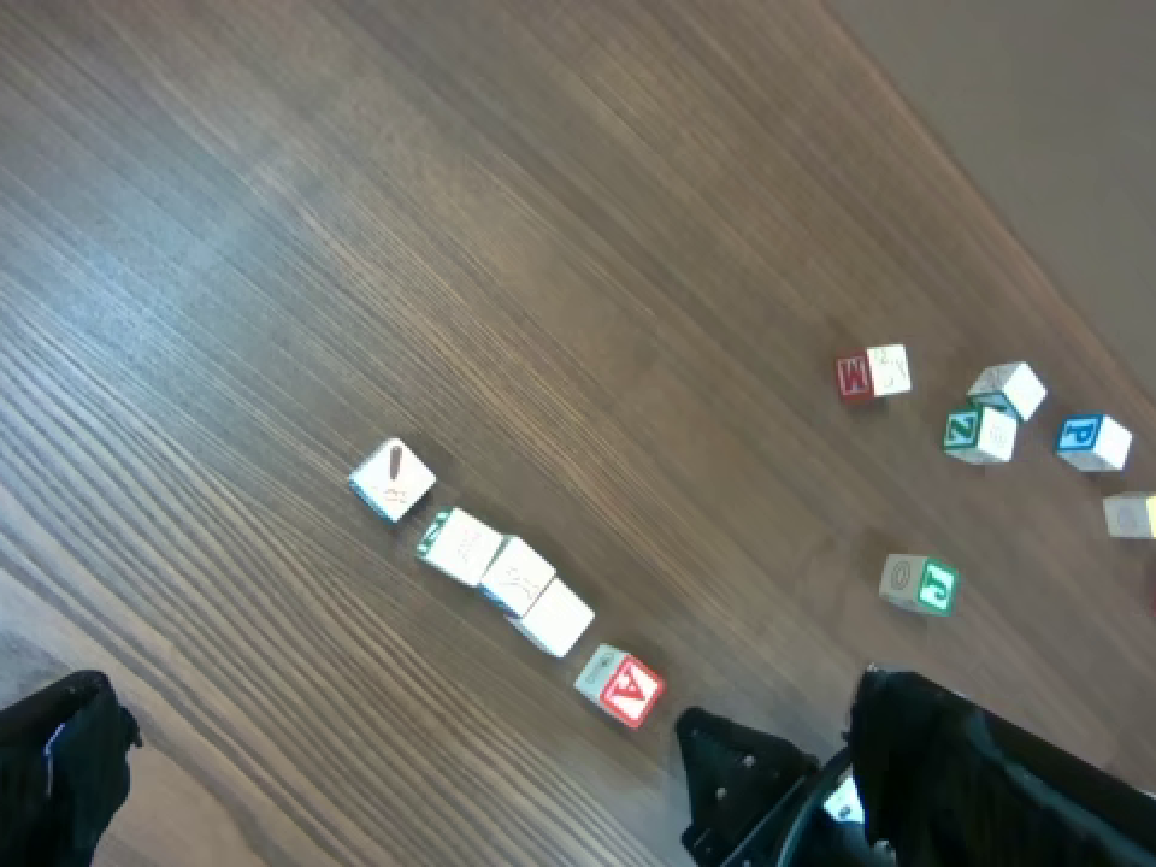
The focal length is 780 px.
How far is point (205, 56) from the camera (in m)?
0.399
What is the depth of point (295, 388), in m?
0.400
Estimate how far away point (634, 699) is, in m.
0.412
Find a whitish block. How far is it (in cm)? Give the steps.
Position in the image: (559, 615)
Endpoints: (533, 641), (576, 598)
Apparent span = sqrt((576 - 533)**2 + (641 - 598)**2) = 61 px
Actual span ~ 3.1 cm
Distance from the camera = focal length * actual span / apparent span = 780 * 3.1 / 61 = 39.6 cm
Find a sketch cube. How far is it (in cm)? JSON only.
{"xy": [918, 586], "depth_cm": 48.2}
